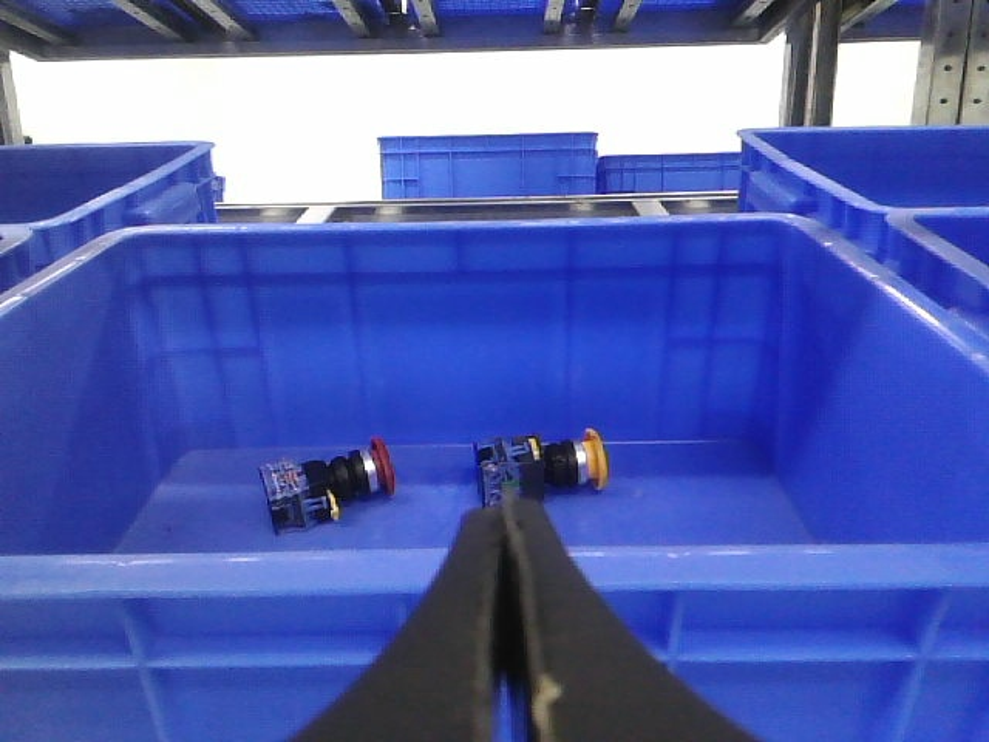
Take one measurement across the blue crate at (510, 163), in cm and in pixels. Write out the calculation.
Actual size ≈ 42.3 cm
Opposite edges: (382, 168), (596, 163)
Apparent size = sqrt((596 - 382)^2 + (168 - 163)^2) = 214 px
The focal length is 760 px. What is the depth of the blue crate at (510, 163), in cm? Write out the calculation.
Depth = focal length * actual size / apparent size = 760 * 42.3 / 214 = 150.2 cm
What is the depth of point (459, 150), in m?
1.502
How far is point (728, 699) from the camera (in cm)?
20.9
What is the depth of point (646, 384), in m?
0.512
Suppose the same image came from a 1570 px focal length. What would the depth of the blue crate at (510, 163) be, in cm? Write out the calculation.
Depth = focal length * actual size / apparent size = 1570 * 42.3 / 214 = 310.3 cm
